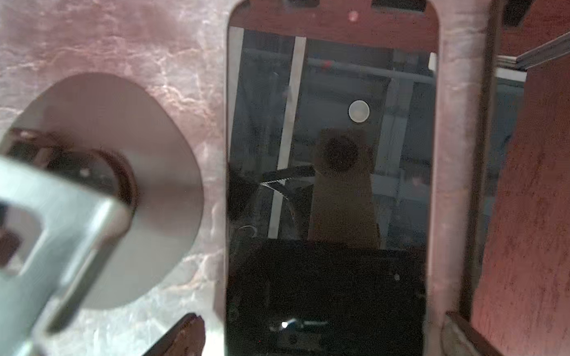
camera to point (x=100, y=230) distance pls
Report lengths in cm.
Roughly 6.6 cm from the viewpoint.
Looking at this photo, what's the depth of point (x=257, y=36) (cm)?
Around 10.2 cm.
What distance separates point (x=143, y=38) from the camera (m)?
About 0.111 m.
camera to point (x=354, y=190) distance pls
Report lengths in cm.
Roughly 9.7 cm.
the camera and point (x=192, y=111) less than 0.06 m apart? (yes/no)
no
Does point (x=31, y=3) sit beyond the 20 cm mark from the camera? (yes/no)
no
